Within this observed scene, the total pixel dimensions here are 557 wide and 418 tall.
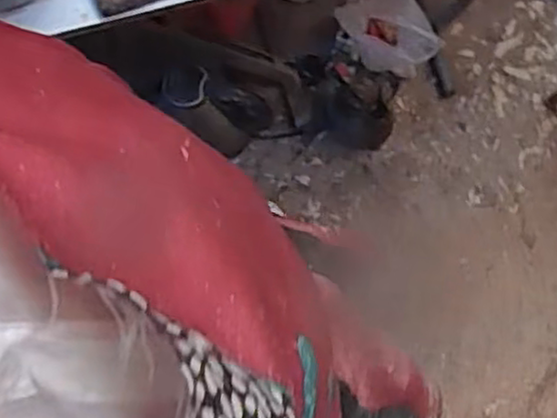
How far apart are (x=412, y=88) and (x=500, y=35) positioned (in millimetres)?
224

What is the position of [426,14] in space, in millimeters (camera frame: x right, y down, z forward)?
(312, -408, 1456)

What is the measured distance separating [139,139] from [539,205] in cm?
124.7

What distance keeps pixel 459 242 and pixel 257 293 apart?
1173mm

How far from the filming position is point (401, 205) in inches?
55.92

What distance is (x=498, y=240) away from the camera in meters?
1.37

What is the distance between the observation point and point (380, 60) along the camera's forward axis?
1422 mm

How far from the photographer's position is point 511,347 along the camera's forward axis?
51.57 inches

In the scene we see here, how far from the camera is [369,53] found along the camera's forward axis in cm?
142.8

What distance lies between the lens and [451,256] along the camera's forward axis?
137.4 cm

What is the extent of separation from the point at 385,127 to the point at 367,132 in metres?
0.04

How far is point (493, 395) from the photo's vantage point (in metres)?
1.29

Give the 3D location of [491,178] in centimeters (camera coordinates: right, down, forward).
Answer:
(43.1, -6.0, 140.2)

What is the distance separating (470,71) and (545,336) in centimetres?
56.0

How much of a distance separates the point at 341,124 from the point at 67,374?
1252 mm

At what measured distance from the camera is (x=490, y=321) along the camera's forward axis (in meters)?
1.33

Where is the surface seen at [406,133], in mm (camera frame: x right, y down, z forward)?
(266, -156, 1446)

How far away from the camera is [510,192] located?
1386mm
